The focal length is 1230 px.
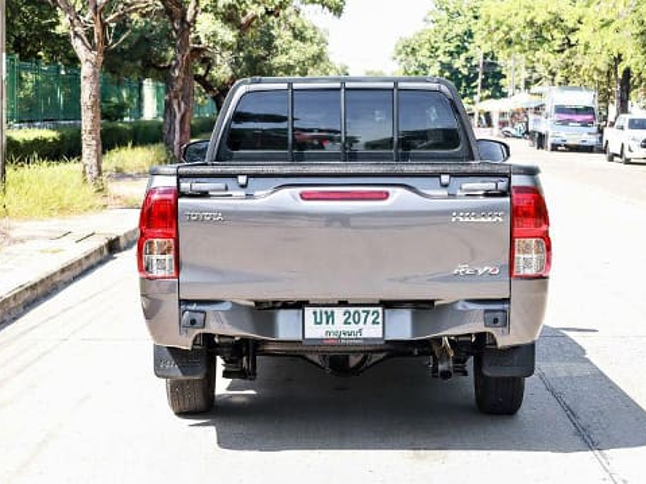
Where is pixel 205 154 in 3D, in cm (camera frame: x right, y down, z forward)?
(-82, -61, 864)

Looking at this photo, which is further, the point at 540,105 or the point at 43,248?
the point at 540,105

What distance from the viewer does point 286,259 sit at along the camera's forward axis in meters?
5.97

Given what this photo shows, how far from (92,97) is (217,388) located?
48.2ft

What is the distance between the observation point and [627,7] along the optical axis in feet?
133

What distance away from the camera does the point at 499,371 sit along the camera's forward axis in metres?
6.41

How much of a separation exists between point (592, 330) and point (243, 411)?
12.3ft

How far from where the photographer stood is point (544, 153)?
54559 millimetres

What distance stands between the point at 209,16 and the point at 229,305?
96.8 feet

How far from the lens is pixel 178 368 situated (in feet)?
21.0

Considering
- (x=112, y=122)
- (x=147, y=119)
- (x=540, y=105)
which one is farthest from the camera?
(x=540, y=105)

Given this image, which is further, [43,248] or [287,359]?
[43,248]

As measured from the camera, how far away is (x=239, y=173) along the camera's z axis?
5.97m

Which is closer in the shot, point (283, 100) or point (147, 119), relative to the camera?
point (283, 100)

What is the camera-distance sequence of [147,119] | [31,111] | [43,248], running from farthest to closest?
1. [147,119]
2. [31,111]
3. [43,248]

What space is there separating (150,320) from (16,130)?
23.1m

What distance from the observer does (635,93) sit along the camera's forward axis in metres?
65.3

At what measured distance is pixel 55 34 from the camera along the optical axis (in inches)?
1614

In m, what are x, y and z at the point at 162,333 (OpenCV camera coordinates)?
(-0.80, 0.46, 6.15)

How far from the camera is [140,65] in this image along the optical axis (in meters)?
41.7

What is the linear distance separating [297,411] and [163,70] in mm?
36494

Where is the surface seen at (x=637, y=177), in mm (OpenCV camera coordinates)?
(8788, -1810, 34383)

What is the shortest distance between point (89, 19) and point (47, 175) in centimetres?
359
